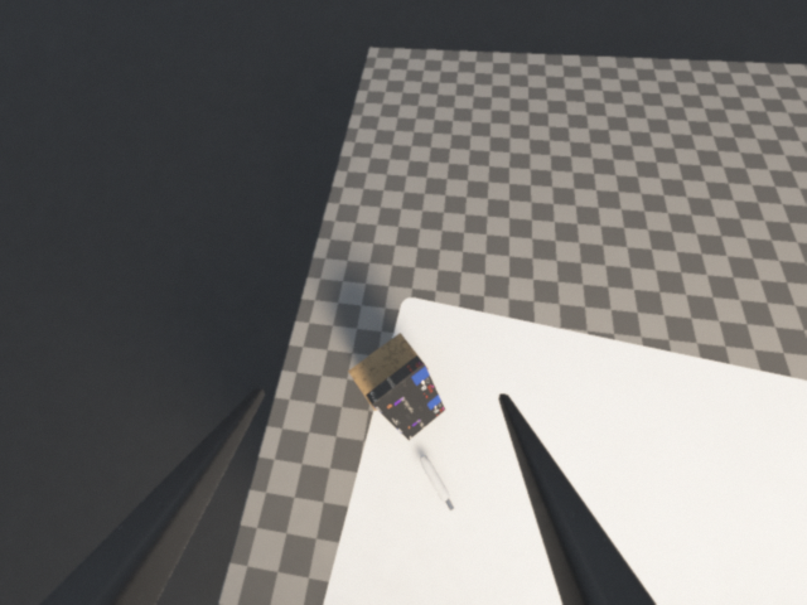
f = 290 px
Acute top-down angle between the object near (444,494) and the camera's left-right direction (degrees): 58°
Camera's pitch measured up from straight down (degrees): 21°
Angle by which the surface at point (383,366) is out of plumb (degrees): 90°
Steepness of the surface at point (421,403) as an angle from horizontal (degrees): 68°
